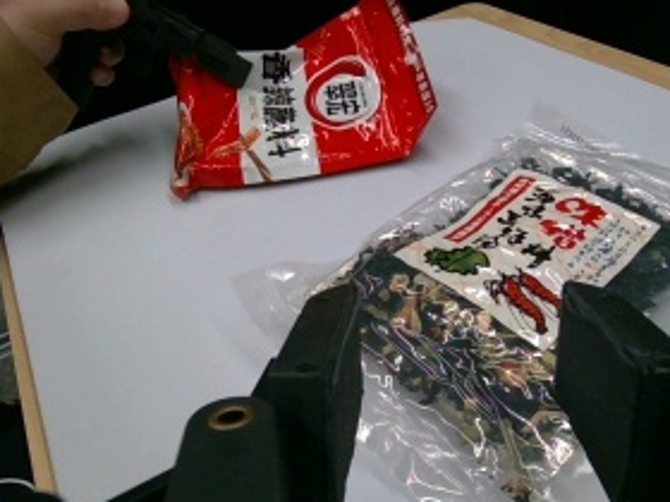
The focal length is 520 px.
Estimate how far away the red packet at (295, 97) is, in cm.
40.2
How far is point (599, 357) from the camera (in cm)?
8.1
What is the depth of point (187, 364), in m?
0.287
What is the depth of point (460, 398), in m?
0.232
